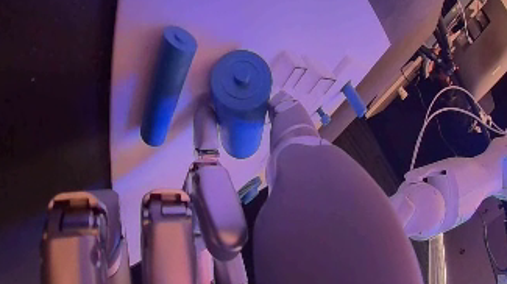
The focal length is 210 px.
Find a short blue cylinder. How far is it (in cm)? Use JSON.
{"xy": [177, 49], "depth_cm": 7.2}
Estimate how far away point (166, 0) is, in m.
0.07
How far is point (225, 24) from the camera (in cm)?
9.5
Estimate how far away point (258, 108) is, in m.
0.11
